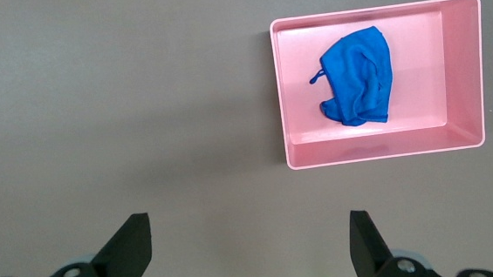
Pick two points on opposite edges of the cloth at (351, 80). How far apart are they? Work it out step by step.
True size ≈ 16.0 cm
Endpoints: (345, 36), (357, 125)
Apparent size = √((357 − 345)² + (125 − 36)²) = 90 px
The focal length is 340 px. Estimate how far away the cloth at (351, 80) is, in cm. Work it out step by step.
Distance from the camera = focal length × true size ÷ apparent size = 340 × 16.0 ÷ 90 = 60.4 cm
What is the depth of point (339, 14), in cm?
52.5
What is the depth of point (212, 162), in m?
0.646
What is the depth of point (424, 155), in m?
0.641
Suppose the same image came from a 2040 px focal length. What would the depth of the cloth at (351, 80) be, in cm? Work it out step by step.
Distance from the camera = focal length × true size ÷ apparent size = 2040 × 16.0 ÷ 90 = 362.7 cm
